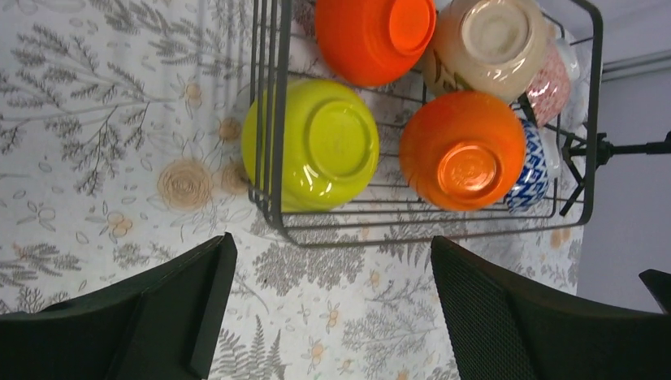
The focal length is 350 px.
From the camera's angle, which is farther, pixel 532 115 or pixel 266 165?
pixel 532 115

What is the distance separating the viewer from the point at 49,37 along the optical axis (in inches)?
8.51

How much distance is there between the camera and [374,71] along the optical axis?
29.2cm

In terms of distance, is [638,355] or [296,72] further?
[296,72]

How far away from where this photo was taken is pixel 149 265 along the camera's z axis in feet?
0.82

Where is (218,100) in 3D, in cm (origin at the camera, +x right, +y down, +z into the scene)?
(-9.2, -7.1, 27.5)

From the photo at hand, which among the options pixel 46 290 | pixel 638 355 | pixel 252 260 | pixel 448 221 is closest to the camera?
pixel 638 355

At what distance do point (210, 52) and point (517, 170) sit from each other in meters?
0.27

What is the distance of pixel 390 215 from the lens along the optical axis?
1.256 feet

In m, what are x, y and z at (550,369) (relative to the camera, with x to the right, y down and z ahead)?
(0.041, 0.034, 0.065)

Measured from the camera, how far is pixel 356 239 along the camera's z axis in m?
0.36

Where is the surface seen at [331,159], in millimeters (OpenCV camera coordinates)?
(-3, -22, 250)

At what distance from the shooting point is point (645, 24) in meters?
0.58

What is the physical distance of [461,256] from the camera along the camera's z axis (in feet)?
0.37

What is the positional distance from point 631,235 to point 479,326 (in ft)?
2.54

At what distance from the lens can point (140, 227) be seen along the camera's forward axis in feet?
0.81

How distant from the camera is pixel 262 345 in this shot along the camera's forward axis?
303 mm

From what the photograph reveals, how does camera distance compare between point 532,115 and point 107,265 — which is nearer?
point 107,265

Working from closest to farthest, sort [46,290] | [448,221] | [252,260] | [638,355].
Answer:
[638,355]
[46,290]
[252,260]
[448,221]

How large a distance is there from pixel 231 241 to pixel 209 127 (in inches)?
6.12

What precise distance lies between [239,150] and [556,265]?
59.7 centimetres

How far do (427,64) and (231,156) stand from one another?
20.3cm

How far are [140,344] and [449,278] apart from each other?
96 mm
